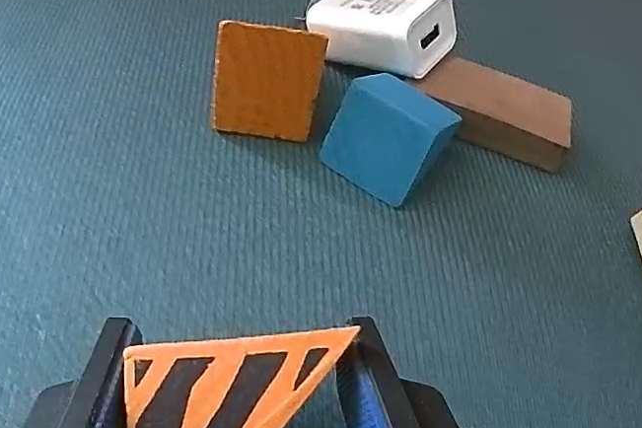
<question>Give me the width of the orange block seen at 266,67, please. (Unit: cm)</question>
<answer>3.0 cm</answer>
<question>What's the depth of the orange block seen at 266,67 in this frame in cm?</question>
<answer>16.6 cm</answer>
